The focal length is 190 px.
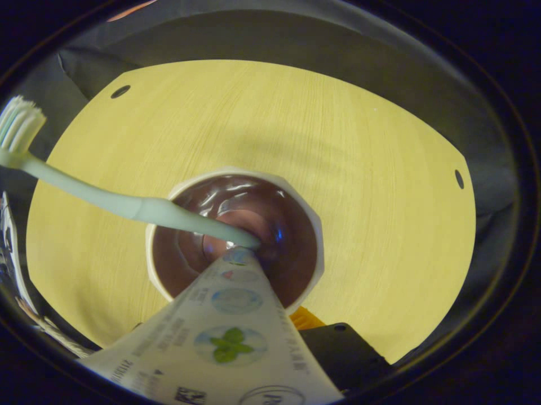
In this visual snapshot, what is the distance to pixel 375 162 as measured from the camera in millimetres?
234

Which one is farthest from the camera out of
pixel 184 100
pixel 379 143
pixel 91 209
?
pixel 379 143

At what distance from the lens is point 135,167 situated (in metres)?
0.189

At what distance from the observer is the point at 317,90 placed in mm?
263

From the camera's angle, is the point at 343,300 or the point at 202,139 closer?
the point at 343,300

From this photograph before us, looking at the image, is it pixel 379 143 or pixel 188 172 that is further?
pixel 379 143

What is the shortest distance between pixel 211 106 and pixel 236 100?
4.0 centimetres

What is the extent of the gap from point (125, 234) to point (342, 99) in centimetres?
41.9

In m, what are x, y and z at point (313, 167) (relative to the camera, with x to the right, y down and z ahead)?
(0.054, -0.048, 0.217)

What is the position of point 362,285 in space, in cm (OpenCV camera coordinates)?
(12.1, 11.6, 18.7)

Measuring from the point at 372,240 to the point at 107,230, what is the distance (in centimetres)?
34.9

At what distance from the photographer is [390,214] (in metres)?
0.215

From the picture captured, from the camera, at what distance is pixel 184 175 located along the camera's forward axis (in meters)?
0.195

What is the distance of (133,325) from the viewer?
0.133 m

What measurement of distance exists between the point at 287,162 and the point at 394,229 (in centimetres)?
18.3

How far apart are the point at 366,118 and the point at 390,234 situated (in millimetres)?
223

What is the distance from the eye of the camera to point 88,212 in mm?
162

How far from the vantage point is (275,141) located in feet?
0.723

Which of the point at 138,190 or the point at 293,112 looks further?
the point at 293,112

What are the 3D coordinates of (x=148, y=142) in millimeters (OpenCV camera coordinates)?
(-168, -99, 200)

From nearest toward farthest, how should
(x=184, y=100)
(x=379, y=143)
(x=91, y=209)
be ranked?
(x=91, y=209), (x=184, y=100), (x=379, y=143)

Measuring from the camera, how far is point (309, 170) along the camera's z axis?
21.5cm

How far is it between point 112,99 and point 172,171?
31.6cm
